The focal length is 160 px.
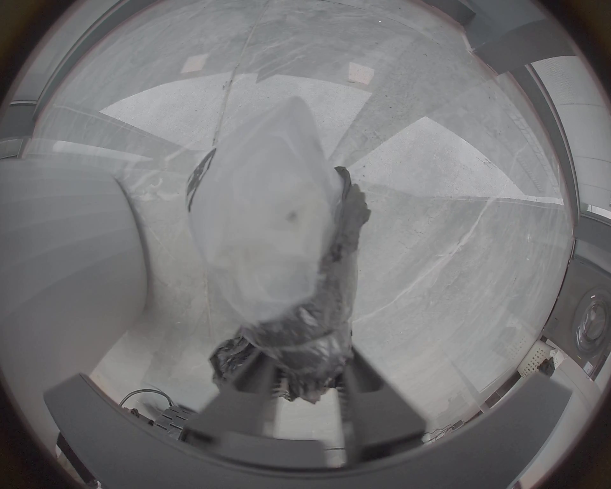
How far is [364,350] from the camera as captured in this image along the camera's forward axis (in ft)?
0.550

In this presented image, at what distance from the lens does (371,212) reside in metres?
0.125
